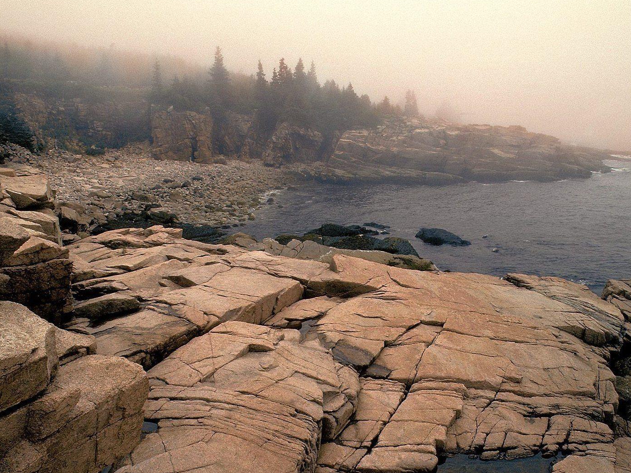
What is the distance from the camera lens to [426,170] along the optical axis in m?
78.4

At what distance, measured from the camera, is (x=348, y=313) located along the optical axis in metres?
12.1

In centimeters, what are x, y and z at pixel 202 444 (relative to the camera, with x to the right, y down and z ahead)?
(-203, 370, 614)

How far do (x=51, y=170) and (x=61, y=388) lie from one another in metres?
48.8

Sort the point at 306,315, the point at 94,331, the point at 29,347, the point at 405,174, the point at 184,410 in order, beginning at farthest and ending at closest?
the point at 405,174 > the point at 306,315 > the point at 94,331 > the point at 184,410 > the point at 29,347

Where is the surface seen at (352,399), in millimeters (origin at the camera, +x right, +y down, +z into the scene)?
(891, 3986, 8590)

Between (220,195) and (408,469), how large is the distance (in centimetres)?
4287

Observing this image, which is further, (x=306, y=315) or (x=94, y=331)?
(x=306, y=315)

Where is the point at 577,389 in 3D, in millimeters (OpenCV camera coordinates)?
(7344, 4315, 10156)

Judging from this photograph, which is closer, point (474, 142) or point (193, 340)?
point (193, 340)

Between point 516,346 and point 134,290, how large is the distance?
12529mm

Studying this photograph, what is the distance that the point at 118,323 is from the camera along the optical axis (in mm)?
9264

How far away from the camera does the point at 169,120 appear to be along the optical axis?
7331 centimetres

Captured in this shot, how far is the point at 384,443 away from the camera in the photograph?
7.83 meters

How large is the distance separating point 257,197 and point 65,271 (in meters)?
41.1

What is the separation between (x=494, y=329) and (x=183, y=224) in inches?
1139

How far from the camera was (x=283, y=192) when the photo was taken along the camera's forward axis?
5692 centimetres

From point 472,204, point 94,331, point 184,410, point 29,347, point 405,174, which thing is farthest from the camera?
point 405,174

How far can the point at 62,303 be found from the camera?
8628 mm

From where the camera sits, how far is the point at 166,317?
976 cm

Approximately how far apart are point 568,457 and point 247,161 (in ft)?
254

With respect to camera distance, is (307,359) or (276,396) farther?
(307,359)

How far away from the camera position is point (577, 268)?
26.7 metres
